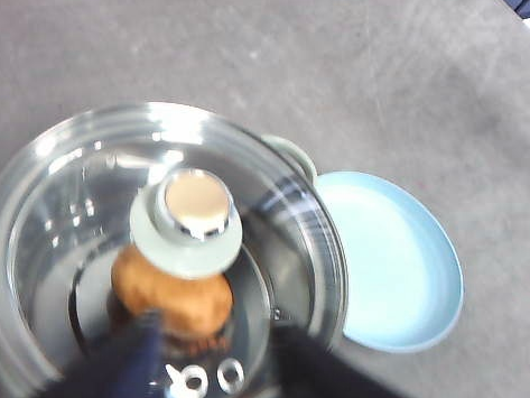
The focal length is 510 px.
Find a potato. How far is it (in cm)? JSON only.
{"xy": [175, 297], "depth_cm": 33.8}
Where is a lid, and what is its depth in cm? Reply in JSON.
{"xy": [72, 211], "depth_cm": 36.9}
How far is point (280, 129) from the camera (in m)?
0.61
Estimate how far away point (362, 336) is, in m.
0.49
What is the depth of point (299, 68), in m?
0.68
